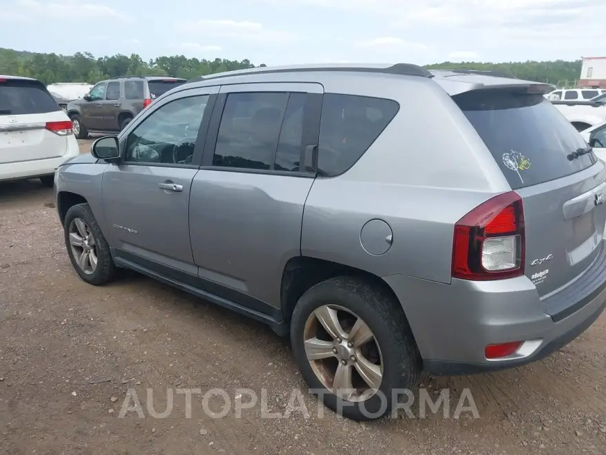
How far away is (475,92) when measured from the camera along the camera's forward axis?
2523 millimetres

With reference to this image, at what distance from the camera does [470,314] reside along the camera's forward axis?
88.9 inches

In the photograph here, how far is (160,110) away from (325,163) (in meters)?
1.70

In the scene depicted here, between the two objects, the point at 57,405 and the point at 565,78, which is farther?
the point at 565,78

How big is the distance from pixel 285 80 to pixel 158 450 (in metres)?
2.16

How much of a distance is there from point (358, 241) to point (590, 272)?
4.26 feet

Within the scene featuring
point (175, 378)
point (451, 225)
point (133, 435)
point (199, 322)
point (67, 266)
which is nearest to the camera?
point (451, 225)

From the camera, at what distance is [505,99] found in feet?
8.78

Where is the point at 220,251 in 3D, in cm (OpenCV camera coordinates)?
(-52, 15, 328)

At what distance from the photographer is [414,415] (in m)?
2.88

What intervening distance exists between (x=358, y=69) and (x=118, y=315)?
268cm

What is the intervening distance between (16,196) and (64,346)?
5.67m

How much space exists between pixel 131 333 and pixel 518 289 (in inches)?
108

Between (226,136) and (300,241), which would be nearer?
(300,241)

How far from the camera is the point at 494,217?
7.22ft

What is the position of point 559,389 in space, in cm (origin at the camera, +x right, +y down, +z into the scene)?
(151, 96, 307)

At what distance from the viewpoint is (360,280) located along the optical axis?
8.68 feet

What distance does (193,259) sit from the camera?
139 inches

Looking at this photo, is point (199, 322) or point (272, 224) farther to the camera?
point (199, 322)

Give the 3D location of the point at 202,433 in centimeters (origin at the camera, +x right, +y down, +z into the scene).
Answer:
(-53, 110, 275)

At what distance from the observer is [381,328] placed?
2514 mm

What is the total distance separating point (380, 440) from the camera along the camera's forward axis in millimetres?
2690

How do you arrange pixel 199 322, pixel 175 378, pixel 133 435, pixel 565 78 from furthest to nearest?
pixel 565 78, pixel 199 322, pixel 175 378, pixel 133 435
